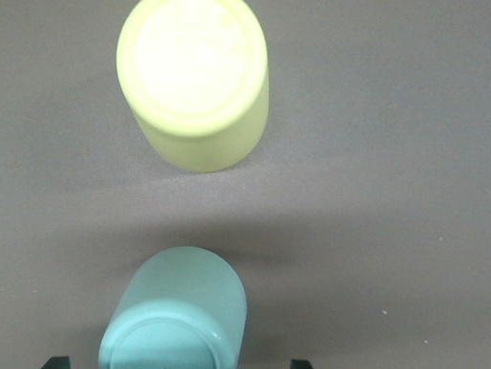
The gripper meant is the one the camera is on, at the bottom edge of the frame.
What left/right and up/down correction puts the pale green plastic cup at (x=172, y=337) dead ahead of the jaws?
(A) left: 0.3 centimeters, then up: 2.1 centimeters
(B) left: 0.3 centimeters, then down: 2.1 centimeters
=> (A) left: 0.3 centimeters, then up: 2.1 centimeters
Give me the in-plane correction for aiming the gripper at the yellow cup at (x=192, y=58).
(A) right: 0.5 centimeters, then up: 12.6 centimeters
(B) right: 0.5 centimeters, then down: 12.6 centimeters
=> (A) right: 0.5 centimeters, then up: 12.6 centimeters
